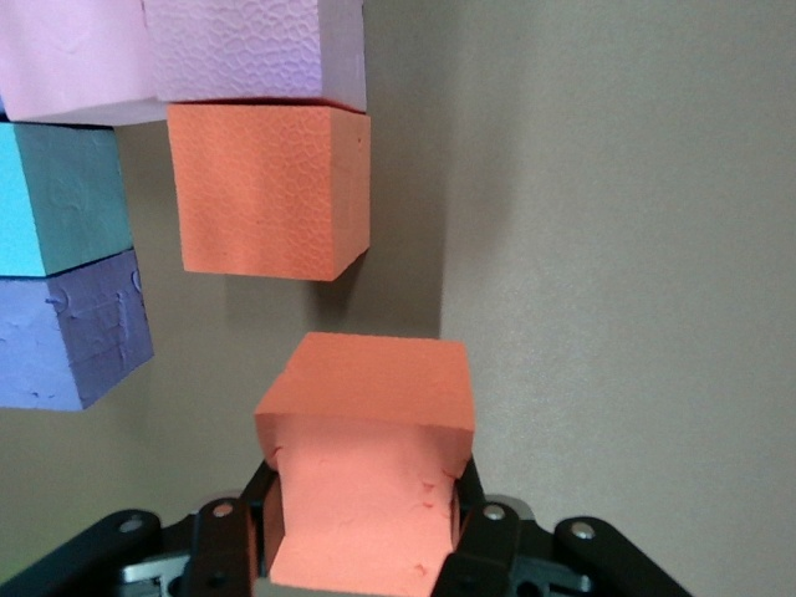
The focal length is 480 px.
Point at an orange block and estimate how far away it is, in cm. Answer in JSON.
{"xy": [271, 179], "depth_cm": 16.5}
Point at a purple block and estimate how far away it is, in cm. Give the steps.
Position in the image: (72, 326)
Edge pixels: (57, 275), (81, 408)
Apparent size = √((81 - 57)² + (408 - 275)²) = 135 px
Actual size ≈ 6.0 cm
Depth = focal length × actual size / apparent size = 480 × 6.0 / 135 = 21.3 cm
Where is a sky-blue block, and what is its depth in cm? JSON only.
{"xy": [62, 189], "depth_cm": 20.2}
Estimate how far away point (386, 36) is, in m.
0.202
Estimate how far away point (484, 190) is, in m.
0.216
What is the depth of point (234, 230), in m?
0.173
